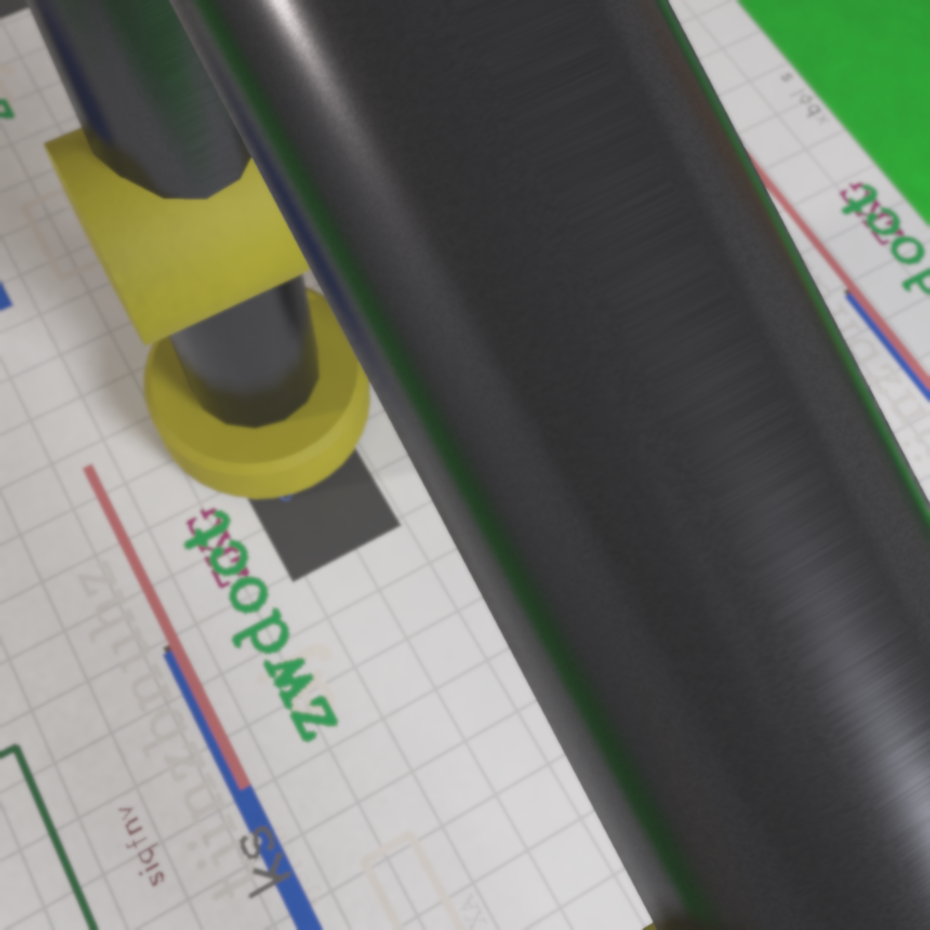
* **d(pixel (x=790, y=836), pixel (x=252, y=342)) (centimetres):** 38
* **range to pixel (x=790, y=836) (centimetres):** 15
* **Euclidean pixel (x=779, y=445)–pixel (x=106, y=191) (centimetres):** 32
* **pixel (x=252, y=342) vs pixel (x=279, y=219) closest:** pixel (x=279, y=219)
* **pixel (x=279, y=219) → pixel (x=87, y=715) length (centimetres):** 25
* **depth reading for pixel (x=779, y=445) (centimetres):** 15
* **range to pixel (x=163, y=379) (centimetres):** 58
